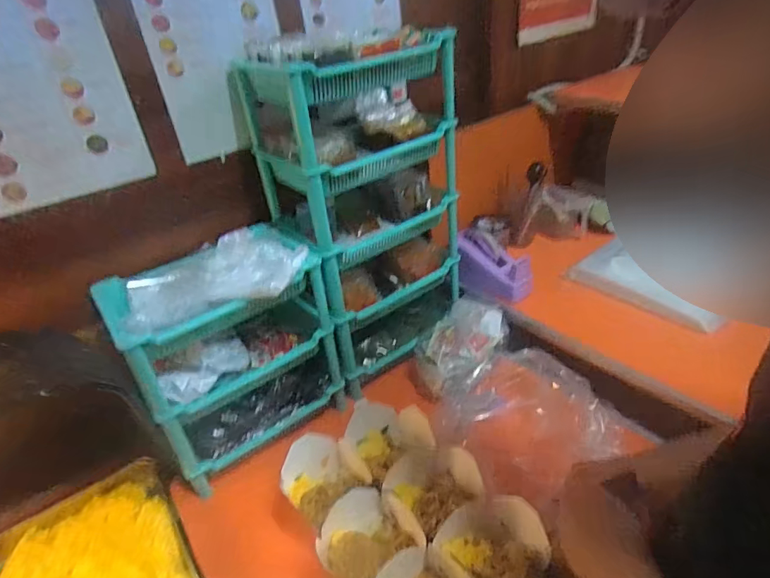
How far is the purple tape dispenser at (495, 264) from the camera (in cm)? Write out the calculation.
Edge pixels: (485, 232), (485, 300)
Real size ≈ 14.6 cm
Apparent size = 300 − 232 = 68 px
Focal length ≈ 470 px
Depth = focal length × real size ÷ apparent size = 470 × 14.6 ÷ 68 = 100.9 cm
